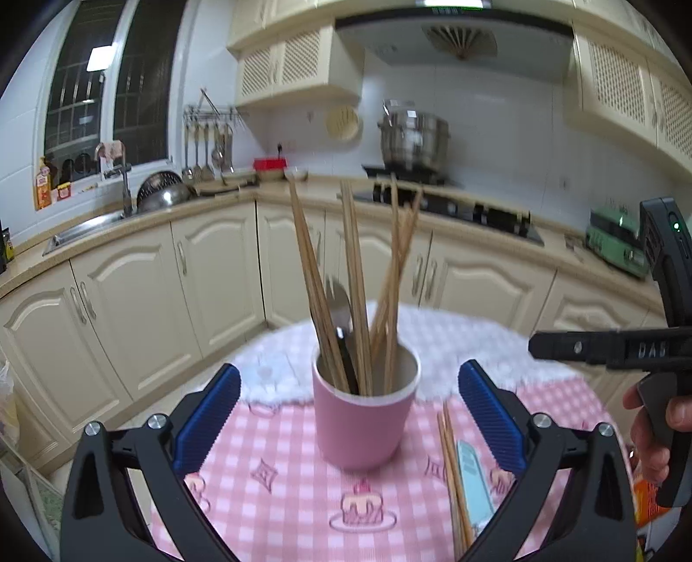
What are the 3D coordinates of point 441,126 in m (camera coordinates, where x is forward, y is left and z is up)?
(0.857, -0.366, 0.640)

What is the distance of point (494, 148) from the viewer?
99.7cm

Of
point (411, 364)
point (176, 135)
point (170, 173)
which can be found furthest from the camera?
point (176, 135)

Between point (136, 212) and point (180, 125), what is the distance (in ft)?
2.198

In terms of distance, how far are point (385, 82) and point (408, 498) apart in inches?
63.25

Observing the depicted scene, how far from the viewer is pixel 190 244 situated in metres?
0.922

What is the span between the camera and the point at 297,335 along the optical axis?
378mm

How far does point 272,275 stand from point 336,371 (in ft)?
3.745

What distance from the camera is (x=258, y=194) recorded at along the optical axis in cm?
111.1

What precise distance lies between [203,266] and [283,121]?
1.199 meters

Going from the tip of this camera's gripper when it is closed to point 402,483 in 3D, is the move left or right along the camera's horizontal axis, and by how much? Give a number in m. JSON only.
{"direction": "right", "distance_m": 0.049}

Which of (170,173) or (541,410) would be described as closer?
(541,410)

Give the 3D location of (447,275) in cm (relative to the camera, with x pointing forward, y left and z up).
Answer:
(79.9, -31.1, 4.4)

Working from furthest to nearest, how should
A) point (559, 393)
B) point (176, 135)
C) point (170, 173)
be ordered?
point (176, 135) > point (170, 173) > point (559, 393)

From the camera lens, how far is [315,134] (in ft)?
4.781

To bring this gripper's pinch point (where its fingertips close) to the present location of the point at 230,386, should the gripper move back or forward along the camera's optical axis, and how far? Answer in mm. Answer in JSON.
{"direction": "back", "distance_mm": 30}

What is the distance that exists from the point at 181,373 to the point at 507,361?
1.258m

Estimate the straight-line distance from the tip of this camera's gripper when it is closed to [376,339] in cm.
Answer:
8.8

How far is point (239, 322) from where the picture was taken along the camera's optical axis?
1.288 meters

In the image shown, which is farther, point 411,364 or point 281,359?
point 281,359

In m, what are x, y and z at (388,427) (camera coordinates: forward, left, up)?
(0.173, -0.029, -0.100)

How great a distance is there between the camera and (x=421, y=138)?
860 millimetres

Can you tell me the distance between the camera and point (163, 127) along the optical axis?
1.061 meters

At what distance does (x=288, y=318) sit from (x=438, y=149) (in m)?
1.059

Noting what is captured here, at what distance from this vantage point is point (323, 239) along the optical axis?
1015mm

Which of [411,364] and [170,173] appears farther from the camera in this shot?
[170,173]

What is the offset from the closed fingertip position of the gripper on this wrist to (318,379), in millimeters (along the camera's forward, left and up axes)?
(41, 20, -26)
